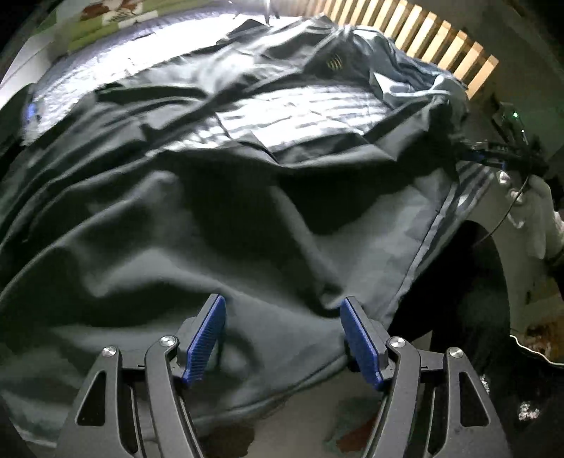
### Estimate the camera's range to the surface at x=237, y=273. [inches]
5.6

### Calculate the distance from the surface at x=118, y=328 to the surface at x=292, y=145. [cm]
21.6

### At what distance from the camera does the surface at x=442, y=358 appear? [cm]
5.8

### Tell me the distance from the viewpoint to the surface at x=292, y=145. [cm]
19.8

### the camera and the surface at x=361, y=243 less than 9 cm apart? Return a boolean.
false

